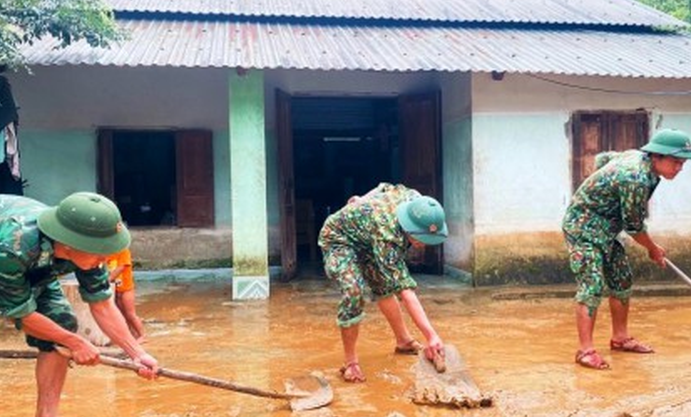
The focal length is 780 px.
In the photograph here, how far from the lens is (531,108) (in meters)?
8.77

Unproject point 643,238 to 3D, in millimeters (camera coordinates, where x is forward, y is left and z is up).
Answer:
(4945, -1934, -194)

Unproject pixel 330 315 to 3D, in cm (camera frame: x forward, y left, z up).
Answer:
(725, 14, -100)

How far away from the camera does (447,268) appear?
9871mm

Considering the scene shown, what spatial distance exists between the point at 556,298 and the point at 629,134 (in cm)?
227

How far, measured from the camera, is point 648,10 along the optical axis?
37.4 ft

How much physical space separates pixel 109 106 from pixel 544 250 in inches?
227

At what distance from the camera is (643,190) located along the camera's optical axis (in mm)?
4715

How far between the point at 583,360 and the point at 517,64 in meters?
4.15

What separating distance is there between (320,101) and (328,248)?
25.0 feet

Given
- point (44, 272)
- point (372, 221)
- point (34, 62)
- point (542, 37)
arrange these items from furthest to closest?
1. point (542, 37)
2. point (34, 62)
3. point (372, 221)
4. point (44, 272)

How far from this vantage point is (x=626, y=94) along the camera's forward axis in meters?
8.88

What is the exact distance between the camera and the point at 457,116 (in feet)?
30.4

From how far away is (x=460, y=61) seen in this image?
27.0 feet

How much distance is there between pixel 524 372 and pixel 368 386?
39.2 inches

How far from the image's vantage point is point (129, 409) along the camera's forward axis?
13.6 ft

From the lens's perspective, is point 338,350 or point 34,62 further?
point 34,62

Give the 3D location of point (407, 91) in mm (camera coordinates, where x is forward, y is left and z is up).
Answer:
(10512, -839, 1575)

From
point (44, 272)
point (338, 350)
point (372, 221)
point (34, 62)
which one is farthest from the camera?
point (34, 62)

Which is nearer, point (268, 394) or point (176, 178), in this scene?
point (268, 394)

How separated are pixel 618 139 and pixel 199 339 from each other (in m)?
5.41

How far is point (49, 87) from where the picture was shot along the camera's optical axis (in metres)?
10.0
